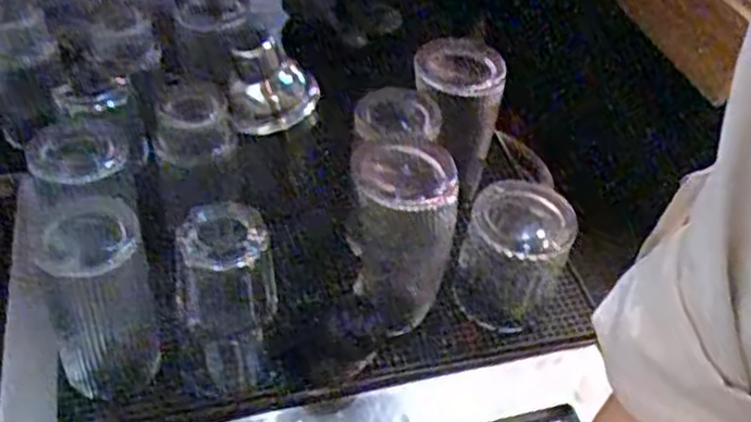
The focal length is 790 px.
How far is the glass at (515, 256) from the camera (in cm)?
65.4
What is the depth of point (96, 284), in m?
0.526
